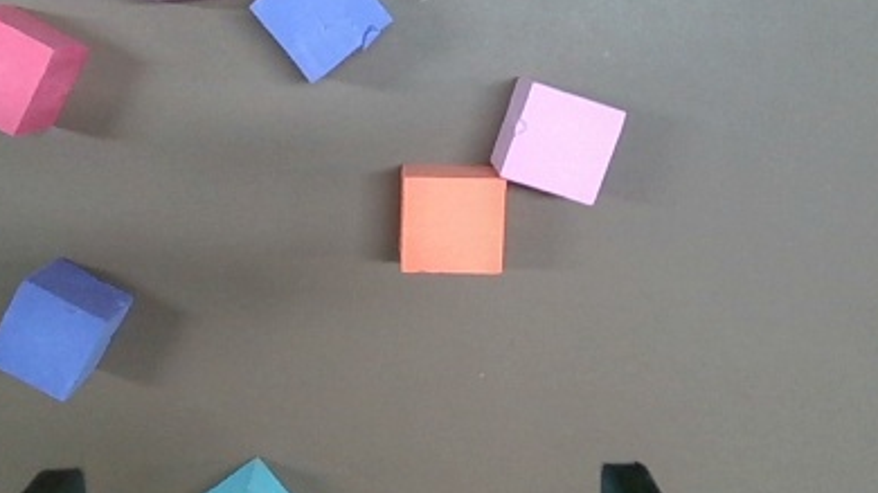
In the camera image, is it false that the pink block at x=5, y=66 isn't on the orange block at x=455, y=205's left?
Yes
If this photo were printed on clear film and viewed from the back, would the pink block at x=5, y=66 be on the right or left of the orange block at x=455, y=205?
Right
